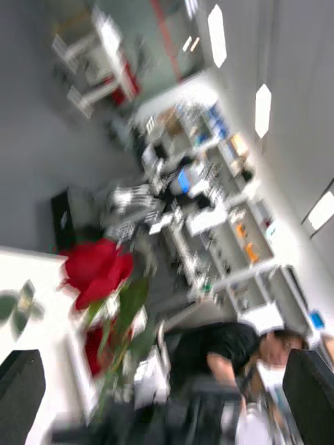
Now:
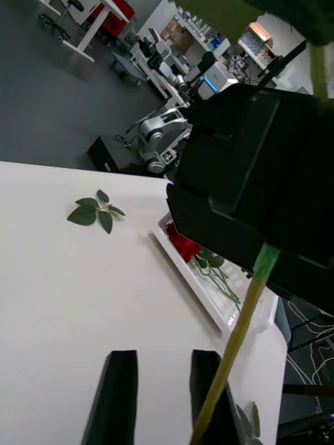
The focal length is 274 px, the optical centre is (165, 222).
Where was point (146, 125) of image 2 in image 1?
[114, 197]
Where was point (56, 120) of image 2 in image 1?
[30, 160]
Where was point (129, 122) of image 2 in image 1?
[102, 181]
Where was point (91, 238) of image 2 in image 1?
out of view
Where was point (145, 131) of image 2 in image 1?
[111, 201]
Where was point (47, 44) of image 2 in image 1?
[52, 91]
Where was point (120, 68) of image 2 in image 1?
[112, 130]
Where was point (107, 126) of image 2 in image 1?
[79, 180]
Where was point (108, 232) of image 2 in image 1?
[17, 336]
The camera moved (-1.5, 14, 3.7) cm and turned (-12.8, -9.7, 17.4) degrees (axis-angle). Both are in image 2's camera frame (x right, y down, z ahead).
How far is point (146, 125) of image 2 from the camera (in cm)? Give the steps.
In image 1: (114, 197)
Lens distortion: small
With the camera's turn undone = (114, 197) rotated by (12.8, 9.7, -17.4) degrees = (145, 145)
Parallax in y = 145 - 125 = 20 px
Pixels from centre = 145 - 222 = -77 px
Depth = (focal length · move down - pixels from centre · move ahead) / parallax = (274 · 14 - (-77) · 3.7) / 20 = (3836 - (-284.9)) / 20 = 4120.9 / 20 = 206.0 cm
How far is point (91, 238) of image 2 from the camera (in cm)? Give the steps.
In image 1: out of view, so can't triangulate
Depth by eye ≈ 53.1 cm
